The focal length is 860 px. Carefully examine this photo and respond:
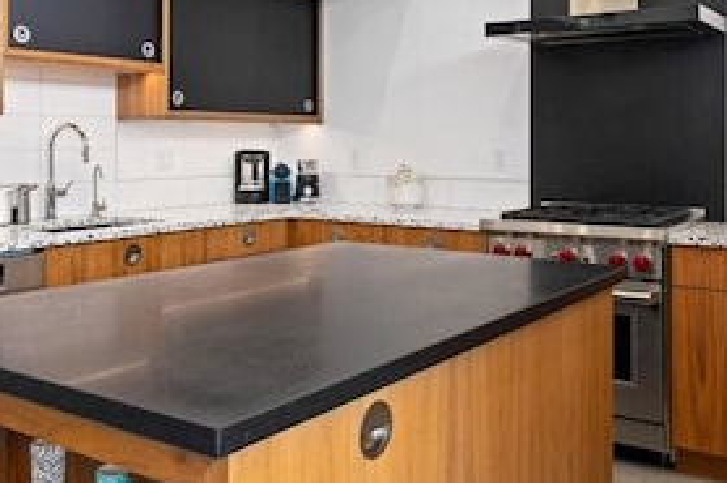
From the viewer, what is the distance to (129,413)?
1.10m

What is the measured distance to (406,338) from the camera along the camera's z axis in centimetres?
146

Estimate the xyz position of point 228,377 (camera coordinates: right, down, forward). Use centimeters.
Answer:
(-19, 19, 123)

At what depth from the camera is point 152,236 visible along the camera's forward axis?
3.44 metres

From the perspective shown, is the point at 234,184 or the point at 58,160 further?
the point at 234,184

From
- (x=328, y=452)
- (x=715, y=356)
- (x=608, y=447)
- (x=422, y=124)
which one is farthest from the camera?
(x=422, y=124)

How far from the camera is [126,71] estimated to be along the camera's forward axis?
151 inches

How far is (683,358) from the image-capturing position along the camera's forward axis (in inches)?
125

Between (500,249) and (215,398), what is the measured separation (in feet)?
8.34

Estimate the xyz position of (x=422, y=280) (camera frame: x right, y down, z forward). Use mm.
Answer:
(137, 86, 2001)

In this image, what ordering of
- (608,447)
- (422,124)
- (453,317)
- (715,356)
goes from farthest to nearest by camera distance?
1. (422,124)
2. (715,356)
3. (608,447)
4. (453,317)

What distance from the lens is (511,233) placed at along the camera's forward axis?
349 cm

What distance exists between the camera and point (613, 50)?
3.81 m

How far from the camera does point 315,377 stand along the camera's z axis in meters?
1.23

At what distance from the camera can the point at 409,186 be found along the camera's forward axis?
14.5ft

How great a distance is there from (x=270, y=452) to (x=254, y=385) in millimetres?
93

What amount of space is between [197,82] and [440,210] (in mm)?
1367

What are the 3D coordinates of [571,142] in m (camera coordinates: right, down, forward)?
(0.97, -0.47, 3.98)

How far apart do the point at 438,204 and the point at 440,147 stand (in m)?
0.30

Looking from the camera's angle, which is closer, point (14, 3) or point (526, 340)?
point (526, 340)

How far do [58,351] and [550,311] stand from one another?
38.2 inches

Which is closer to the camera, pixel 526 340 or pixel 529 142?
pixel 526 340

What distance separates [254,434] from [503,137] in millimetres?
3328
